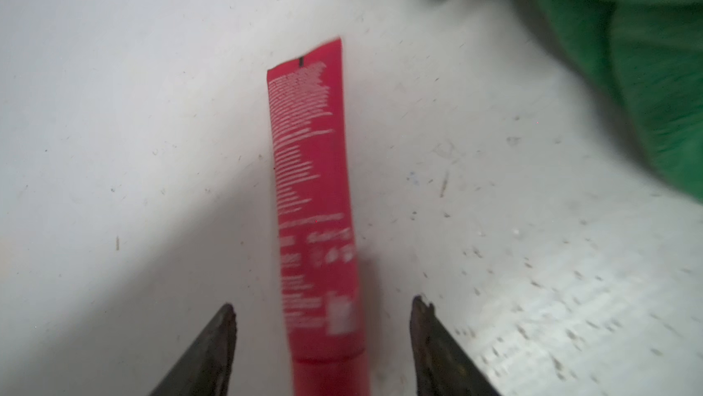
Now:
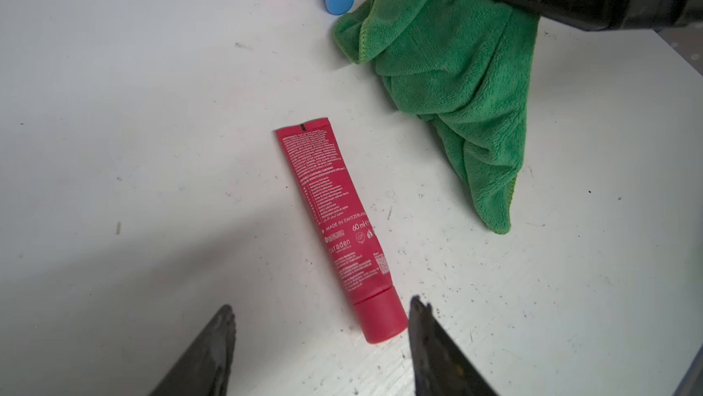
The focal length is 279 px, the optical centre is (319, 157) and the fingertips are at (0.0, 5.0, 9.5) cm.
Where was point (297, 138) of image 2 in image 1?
[283, 81]
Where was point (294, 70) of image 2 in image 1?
out of view
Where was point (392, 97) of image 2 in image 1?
out of view
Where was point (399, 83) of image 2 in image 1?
out of view
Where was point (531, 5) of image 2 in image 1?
out of view
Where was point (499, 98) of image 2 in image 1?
out of view
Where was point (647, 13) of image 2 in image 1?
out of view
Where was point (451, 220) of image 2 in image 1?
[592, 182]
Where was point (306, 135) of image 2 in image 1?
[297, 74]
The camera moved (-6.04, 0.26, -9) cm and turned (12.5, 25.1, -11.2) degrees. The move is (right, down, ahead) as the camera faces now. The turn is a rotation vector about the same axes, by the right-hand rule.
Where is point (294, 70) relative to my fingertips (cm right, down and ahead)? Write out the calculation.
Match in image 1: out of view, so can't triangulate
Depth: about 24.8 cm
Right of the camera: about -2.2 cm
Down from the camera: about -7.3 cm
From the fingertips = (right, down, depth) - fingertips = (-2.2, -7.3, 24.8) - (0.0, 5.0, 9.5) = (-2.2, -12.3, 15.3) cm
Between the fingers? no
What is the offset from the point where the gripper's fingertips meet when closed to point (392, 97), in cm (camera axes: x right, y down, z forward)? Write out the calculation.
Match in image 1: out of view, so can't triangulate
Depth: about 22.9 cm
Right of the camera: about 6.1 cm
Down from the camera: about -4.6 cm
From the fingertips = (right, down, depth) - fingertips = (6.1, -4.6, 22.9) - (0.0, 5.0, 9.5) = (6.1, -9.6, 13.4) cm
Between the fingers? no
